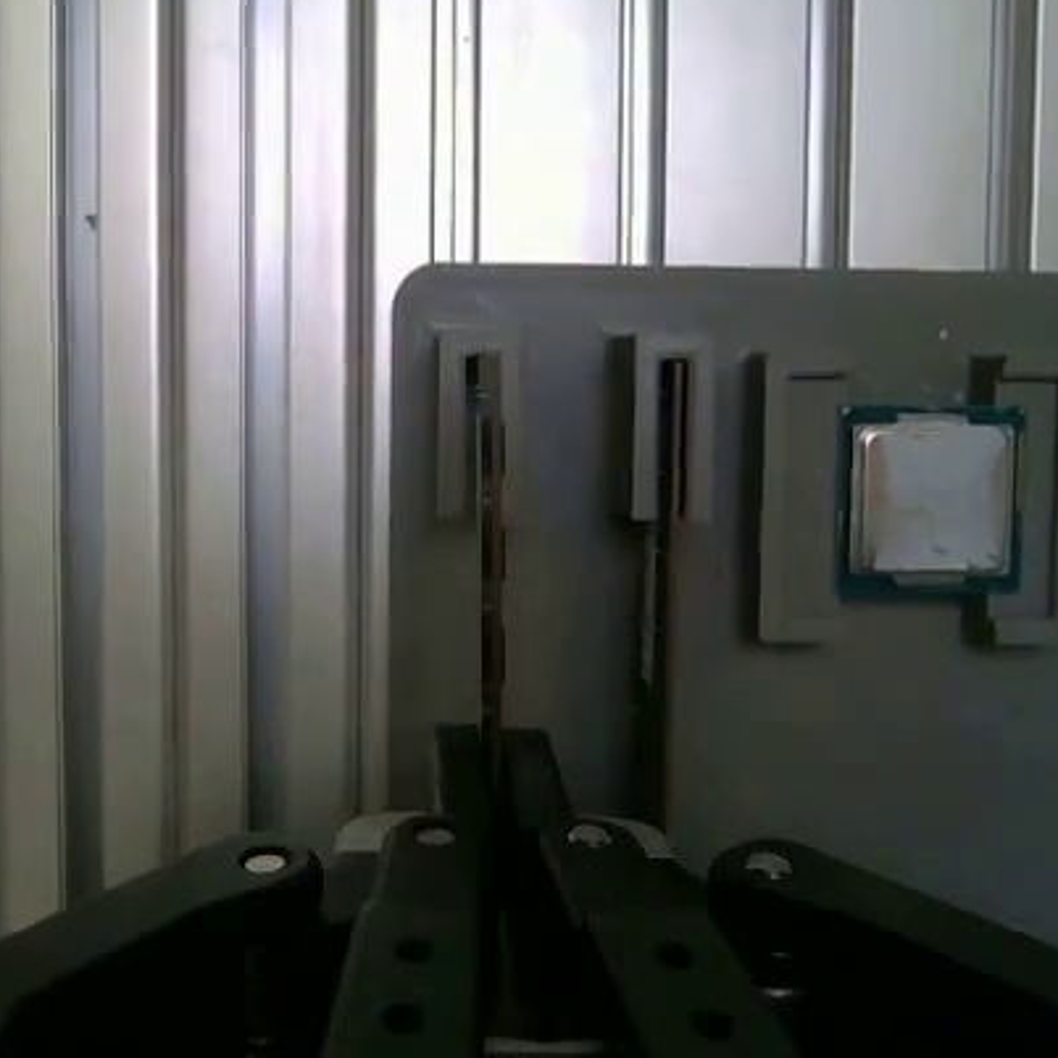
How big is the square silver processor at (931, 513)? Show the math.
True size ≈ 3.2 cm
Edges: (929, 581), (935, 415)
Size in the image = √((935 − 929)² + (581 − 415)²) = 166 px
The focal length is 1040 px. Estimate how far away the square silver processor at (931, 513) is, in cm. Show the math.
Distance from the camera = focal length × true size ÷ size in the image = 1040 × 3.2 ÷ 166 = 20.0 cm
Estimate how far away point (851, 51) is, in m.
0.216
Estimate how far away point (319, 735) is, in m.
0.221
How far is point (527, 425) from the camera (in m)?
0.208
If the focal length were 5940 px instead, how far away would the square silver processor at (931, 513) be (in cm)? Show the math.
Distance from the camera = focal length × true size ÷ size in the image = 5940 × 3.2 ÷ 166 = 114.5 cm
